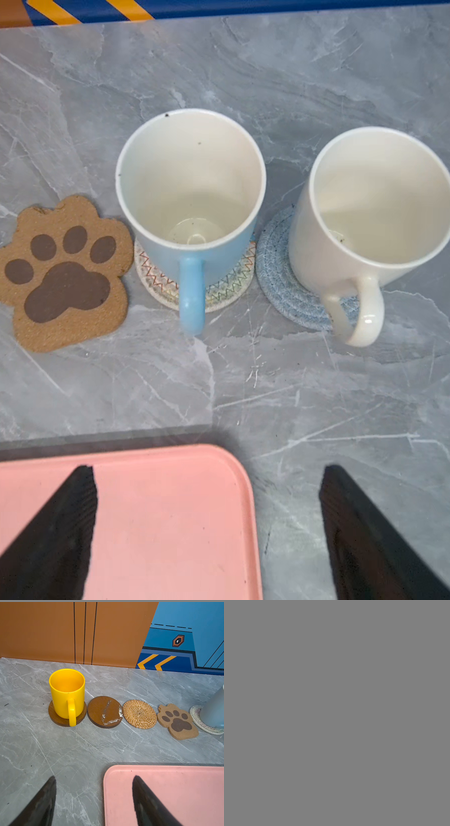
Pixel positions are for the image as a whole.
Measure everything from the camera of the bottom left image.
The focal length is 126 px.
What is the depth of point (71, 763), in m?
0.285
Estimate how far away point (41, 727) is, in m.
0.333
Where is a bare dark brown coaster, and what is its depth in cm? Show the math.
Pixel: (104, 711)
Edges: (87, 712), (122, 712)
Span in pixels = 122 - 87 = 35 px
Physical span ≈ 10.5 cm
Distance from the camera = focal length * physical span / span in pixels = 126 * 10.5 / 35 = 37.8 cm
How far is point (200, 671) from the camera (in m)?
0.608
